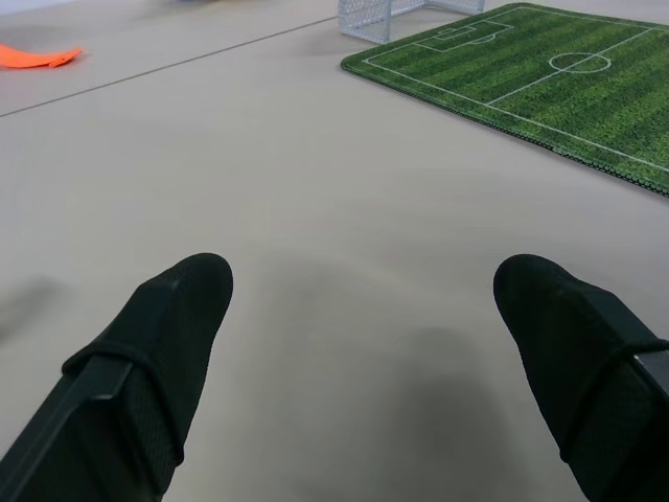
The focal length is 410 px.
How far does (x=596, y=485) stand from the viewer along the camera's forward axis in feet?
0.217

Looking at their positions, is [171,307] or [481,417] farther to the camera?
[481,417]

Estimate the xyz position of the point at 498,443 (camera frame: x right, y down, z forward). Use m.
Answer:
(0.036, 0.042, 0.090)

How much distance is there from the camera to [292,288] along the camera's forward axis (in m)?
0.133

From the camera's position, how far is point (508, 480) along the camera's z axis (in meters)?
0.084

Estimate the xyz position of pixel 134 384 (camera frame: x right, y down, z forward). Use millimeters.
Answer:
(-30, 20, 61)

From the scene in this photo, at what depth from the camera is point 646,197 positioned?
149 millimetres

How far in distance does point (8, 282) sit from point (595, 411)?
18.0 cm

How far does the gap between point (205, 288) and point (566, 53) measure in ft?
0.910

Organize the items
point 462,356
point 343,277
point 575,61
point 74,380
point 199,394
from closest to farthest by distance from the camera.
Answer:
point 74,380
point 199,394
point 462,356
point 343,277
point 575,61

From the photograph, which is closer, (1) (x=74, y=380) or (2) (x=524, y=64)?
(1) (x=74, y=380)

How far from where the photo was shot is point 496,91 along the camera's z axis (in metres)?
0.226

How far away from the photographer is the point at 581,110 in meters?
0.203

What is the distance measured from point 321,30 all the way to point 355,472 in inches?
13.40

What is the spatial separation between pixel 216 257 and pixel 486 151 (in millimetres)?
135

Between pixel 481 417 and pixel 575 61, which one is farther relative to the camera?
pixel 575 61

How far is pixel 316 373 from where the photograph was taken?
111mm

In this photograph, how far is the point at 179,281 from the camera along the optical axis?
78 mm

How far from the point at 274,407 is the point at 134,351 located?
0.166 feet

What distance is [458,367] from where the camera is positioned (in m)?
0.106

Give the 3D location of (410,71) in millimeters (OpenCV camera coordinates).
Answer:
(48, -114, 259)

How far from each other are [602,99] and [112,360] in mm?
245

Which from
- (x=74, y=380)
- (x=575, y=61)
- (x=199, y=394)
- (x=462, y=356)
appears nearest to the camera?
(x=74, y=380)
